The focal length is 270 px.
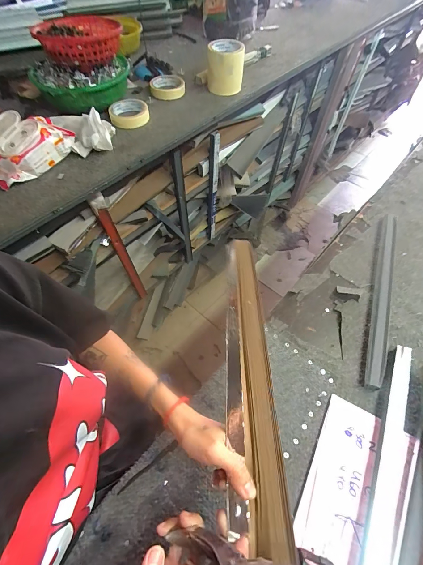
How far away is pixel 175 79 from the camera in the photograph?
28.45 inches

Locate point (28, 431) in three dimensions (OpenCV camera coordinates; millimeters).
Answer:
(-137, 111, 204)

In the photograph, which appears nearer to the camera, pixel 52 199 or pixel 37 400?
pixel 37 400

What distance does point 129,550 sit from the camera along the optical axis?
1.100 feet

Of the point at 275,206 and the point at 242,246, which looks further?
the point at 275,206

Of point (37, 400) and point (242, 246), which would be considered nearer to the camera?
point (37, 400)

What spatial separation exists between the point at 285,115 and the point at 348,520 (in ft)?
3.900

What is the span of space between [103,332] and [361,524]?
0.416 meters

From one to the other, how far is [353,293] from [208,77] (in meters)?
0.671

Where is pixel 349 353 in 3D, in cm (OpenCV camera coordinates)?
(23.8, 12.3, 46.9)

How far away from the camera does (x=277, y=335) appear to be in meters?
0.488

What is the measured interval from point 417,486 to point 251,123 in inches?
39.60

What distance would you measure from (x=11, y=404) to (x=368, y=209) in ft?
2.467

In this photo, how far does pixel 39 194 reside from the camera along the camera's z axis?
20.43 inches

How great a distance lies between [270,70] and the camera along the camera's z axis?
2.836 ft

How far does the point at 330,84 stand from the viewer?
1189 mm

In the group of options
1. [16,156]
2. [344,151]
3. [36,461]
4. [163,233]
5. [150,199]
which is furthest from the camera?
[344,151]

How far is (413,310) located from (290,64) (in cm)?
84.8

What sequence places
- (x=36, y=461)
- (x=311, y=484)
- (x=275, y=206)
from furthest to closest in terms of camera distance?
(x=275, y=206), (x=311, y=484), (x=36, y=461)

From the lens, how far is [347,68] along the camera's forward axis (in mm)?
1202

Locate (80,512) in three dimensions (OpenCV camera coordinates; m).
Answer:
(-0.149, 0.262, 0.311)

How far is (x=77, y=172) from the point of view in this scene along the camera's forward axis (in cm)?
55.6

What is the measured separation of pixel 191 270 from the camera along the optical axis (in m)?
1.365
